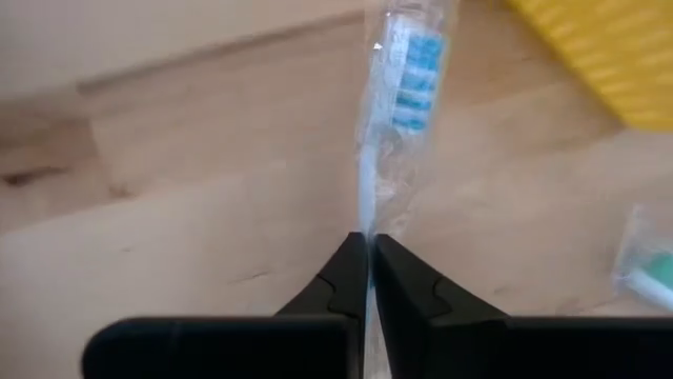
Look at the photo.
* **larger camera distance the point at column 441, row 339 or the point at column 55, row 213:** The point at column 55, row 213
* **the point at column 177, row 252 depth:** 13.4 centimetres
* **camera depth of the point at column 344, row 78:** 13.3 centimetres
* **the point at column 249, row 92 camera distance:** 13.1 centimetres
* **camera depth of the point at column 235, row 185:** 13.4 centimetres
